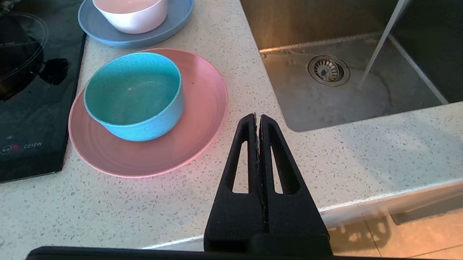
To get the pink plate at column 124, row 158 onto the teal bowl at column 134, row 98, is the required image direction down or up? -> up
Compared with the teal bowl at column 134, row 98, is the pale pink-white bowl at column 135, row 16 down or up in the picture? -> up
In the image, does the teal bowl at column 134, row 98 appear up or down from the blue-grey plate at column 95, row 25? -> down
